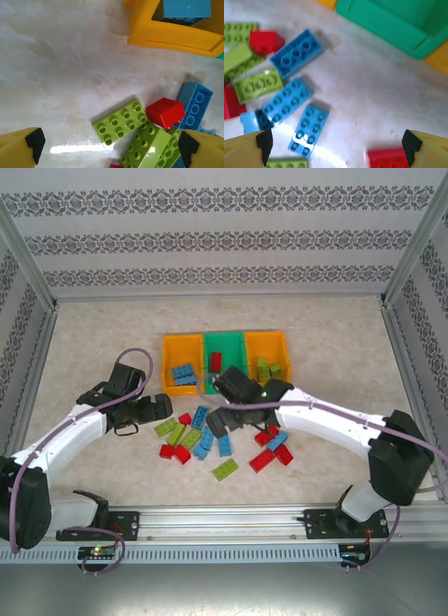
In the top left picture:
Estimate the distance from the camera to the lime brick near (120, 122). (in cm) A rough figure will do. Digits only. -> 16
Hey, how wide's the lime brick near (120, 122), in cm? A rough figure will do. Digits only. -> 3
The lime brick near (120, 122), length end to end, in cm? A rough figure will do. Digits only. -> 6
